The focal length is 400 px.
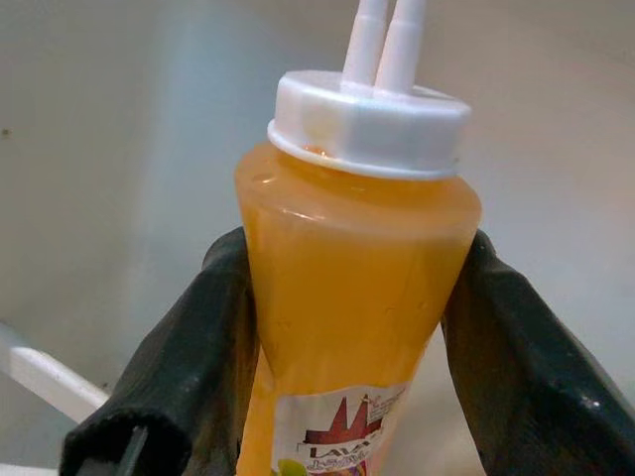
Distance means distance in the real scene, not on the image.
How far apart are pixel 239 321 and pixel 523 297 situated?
0.154 ft

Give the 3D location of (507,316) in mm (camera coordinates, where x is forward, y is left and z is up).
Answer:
(63, -30, -13)

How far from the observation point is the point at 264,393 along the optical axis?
3.36 inches

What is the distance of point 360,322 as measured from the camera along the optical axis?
2.78 inches

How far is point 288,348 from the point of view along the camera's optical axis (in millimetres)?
76

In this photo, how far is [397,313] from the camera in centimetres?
7.1

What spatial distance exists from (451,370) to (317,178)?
0.173 feet

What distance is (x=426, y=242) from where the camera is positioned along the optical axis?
0.07 metres

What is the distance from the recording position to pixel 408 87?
0.215ft

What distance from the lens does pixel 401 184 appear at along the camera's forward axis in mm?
64

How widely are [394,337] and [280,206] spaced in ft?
0.11

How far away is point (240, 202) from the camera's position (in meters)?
0.07

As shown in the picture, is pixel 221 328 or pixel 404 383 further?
pixel 404 383

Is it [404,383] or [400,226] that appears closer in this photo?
[400,226]

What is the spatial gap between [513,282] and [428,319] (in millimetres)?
17

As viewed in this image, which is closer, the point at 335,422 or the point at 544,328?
the point at 544,328

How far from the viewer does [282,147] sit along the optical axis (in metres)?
0.07

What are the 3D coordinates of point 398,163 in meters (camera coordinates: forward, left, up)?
(0.061, -0.012, 0.011)

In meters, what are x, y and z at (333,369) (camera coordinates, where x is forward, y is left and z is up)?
(0.077, -0.003, -0.025)

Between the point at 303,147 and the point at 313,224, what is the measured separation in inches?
0.51
